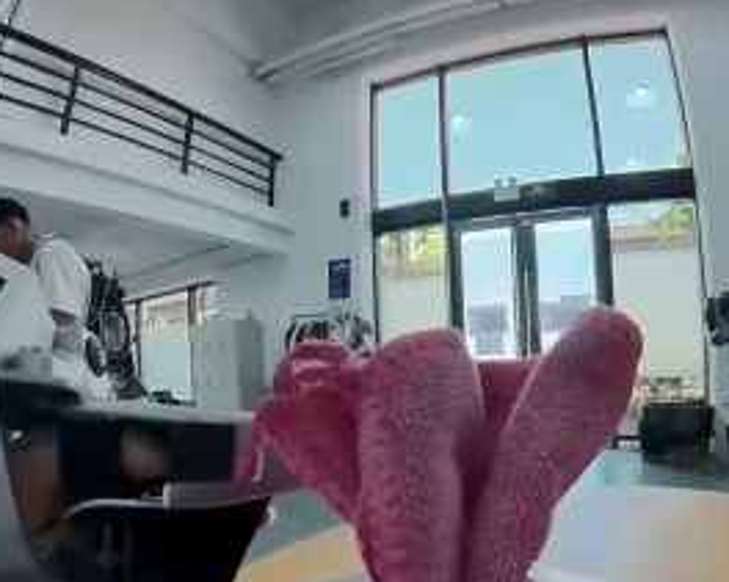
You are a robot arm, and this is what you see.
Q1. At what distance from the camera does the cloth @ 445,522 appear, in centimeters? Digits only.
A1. 7.5

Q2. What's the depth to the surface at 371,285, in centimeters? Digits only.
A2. 477.3

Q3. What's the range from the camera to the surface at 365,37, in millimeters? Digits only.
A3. 4693

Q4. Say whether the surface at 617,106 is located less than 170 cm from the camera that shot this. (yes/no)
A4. No.

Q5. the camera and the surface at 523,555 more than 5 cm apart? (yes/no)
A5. Yes.

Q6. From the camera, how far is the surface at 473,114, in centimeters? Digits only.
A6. 451.9

